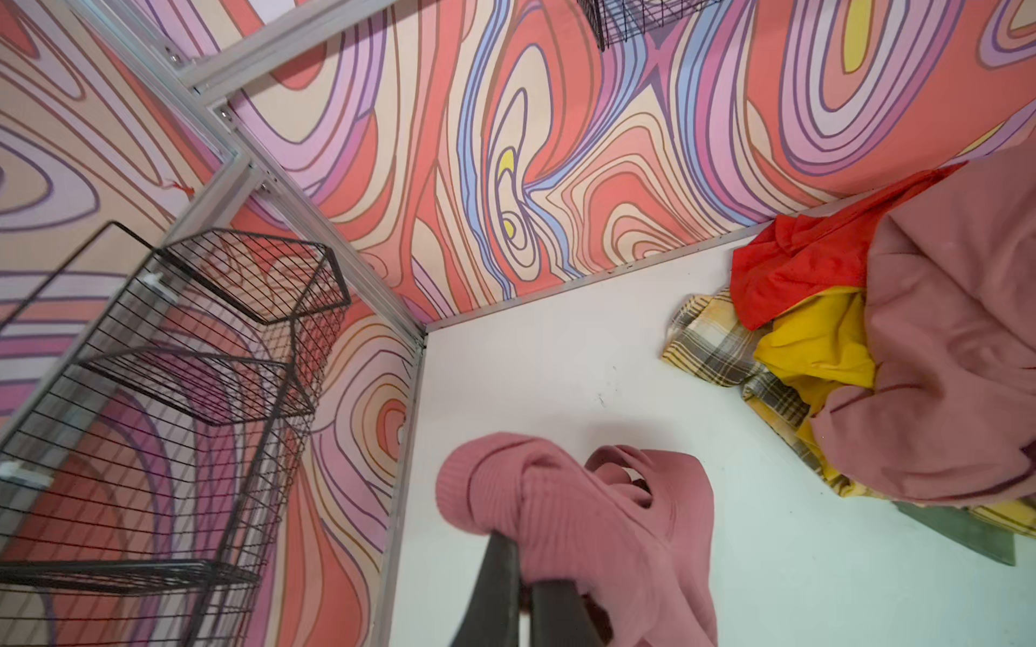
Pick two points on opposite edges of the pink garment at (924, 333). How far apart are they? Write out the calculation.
Actual size ≈ 26.3 cm
Opposite edges: (924, 192), (924, 502)
Size in pixels = 502 − 192 = 310 px
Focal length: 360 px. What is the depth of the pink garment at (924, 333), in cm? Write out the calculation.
Depth = focal length × actual size ÷ size in pixels = 360 × 26.3 ÷ 310 = 30.5 cm
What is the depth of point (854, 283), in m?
0.390
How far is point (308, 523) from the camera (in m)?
0.452
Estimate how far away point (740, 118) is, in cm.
48.9
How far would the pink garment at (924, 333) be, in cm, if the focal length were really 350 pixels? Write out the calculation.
Depth = focal length × actual size ÷ size in pixels = 350 × 26.3 ÷ 310 = 29.7 cm
